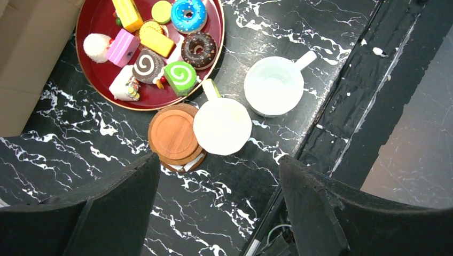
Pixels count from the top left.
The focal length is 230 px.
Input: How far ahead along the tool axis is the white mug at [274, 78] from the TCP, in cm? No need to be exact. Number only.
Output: 20
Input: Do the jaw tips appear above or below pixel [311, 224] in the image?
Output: above
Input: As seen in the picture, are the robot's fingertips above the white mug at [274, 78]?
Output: no
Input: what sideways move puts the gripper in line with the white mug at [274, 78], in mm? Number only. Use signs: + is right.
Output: 80
